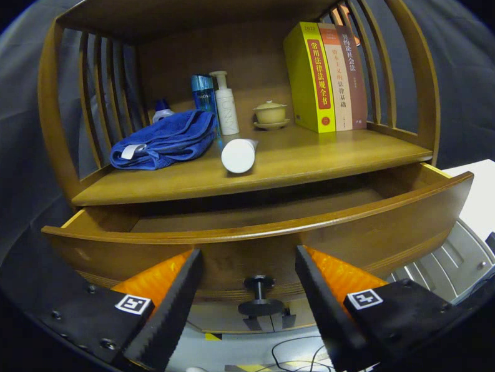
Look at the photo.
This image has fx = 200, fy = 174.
Would a ruler show the white tube as wider than 0.7 inches? True or false?

true

Give the 3D distance separating the white tube at pixel (239,154) and the countertop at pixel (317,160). [inches]

about 4.0 inches

farther from camera: the countertop or the drawer?

the countertop

distance from camera to the white tube in inches?

about 9.2 inches

